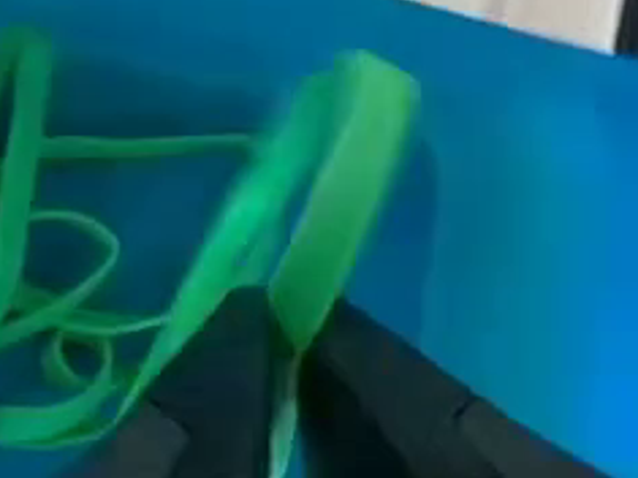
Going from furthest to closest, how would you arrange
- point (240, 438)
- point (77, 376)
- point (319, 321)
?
point (77, 376)
point (319, 321)
point (240, 438)

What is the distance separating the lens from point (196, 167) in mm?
193

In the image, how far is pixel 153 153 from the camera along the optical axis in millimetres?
185

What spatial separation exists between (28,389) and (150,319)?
1.12 inches

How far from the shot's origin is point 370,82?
9.8 centimetres

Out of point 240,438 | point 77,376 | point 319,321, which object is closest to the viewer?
point 240,438

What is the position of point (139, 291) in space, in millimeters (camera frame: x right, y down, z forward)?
(-39, 11, 187)

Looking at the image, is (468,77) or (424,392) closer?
(424,392)

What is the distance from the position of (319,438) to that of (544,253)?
12.9 cm

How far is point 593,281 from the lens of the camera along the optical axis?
19.7cm

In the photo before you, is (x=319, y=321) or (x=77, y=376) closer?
(x=319, y=321)

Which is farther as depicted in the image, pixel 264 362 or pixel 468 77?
pixel 468 77

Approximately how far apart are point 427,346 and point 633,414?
0.058 meters

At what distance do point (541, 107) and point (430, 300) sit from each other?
58 millimetres

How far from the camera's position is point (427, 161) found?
0.743ft

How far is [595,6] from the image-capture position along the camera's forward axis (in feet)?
0.853

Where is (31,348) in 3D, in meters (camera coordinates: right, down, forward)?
(-0.058, 0.022, 0.175)

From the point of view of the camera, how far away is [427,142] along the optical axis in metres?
0.226

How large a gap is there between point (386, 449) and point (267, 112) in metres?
0.140

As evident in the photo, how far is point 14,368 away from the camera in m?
0.173

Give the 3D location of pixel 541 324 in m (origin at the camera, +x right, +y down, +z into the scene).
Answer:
(0.049, 0.019, 0.207)

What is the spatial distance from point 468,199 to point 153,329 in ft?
0.290

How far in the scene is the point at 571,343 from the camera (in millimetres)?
199
